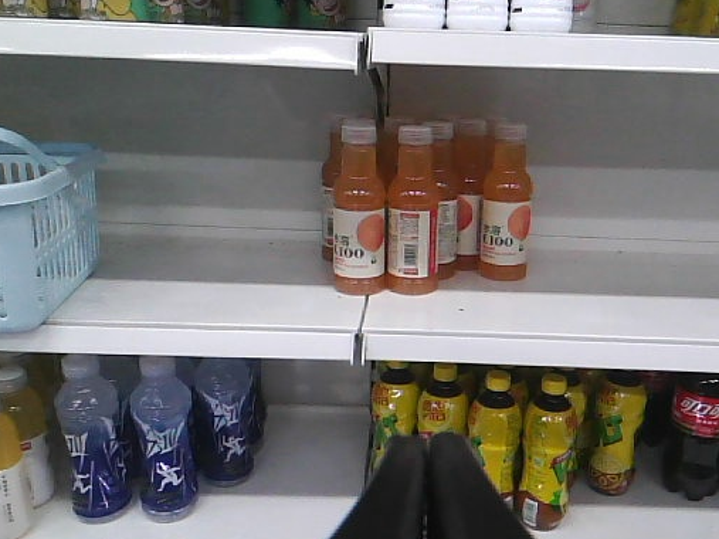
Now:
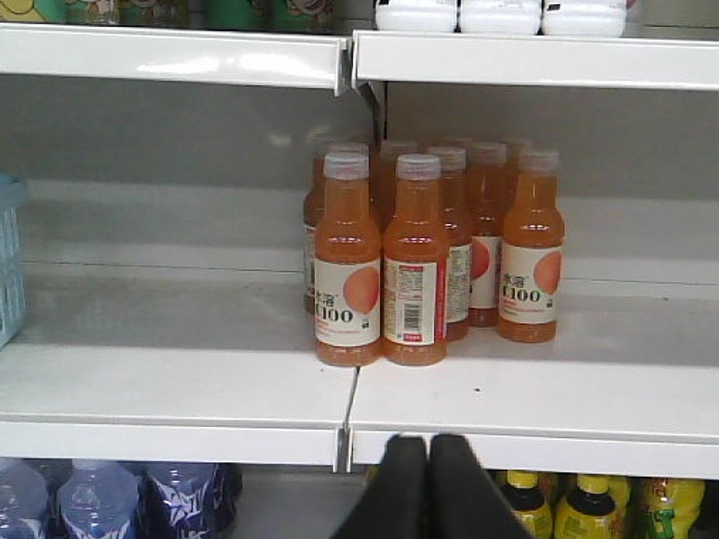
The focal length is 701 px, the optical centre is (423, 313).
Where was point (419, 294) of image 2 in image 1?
[415, 236]
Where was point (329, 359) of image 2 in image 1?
[345, 289]
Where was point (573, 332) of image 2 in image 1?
[540, 274]
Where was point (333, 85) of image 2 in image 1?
[354, 67]
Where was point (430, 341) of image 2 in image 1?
[424, 274]
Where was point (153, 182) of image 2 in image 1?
[195, 154]
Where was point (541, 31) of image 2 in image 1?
[508, 28]
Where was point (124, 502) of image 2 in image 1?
[180, 406]
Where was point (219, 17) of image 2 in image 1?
[254, 17]
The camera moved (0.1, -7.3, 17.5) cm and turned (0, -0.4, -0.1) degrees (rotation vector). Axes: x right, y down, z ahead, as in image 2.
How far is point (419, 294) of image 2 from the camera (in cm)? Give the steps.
Match in image 1: (415, 236)
Lens distortion: small
Corrected for the turn = (415, 236) rotated by (0, 0.4, 0.1) degrees = (420, 236)
Shift in y = 236 − 294 = -58 px
Pixels from centre = 236 − 313 = -77 px
Depth = (focal length × move down − pixels from centre × move ahead) ÷ shift = (701 × (-7.3) − (-77) × 17.5) ÷ (-58) = (-5117.3 − (-1347.5)) ÷ (-58) = -3769.8 ÷ (-58) = 65.0 cm
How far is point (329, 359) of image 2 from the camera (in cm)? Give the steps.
Match in image 1: (345, 289)
Lens distortion: small
Corrected for the turn = (345, 289) rotated by (0, 0.4, 0.1) degrees = (350, 289)
Shift in y = 289 − 359 = -70 px
Pixels from centre = 289 − 313 = -24 px
Depth = (focal length × move down − pixels from centre × move ahead) ÷ shift = (701 × (-7.3) − (-24) × 17.5) ÷ (-70) = (-5117.3 − (-420)) ÷ (-70) = -4697.3 ÷ (-70) = 67.1 cm
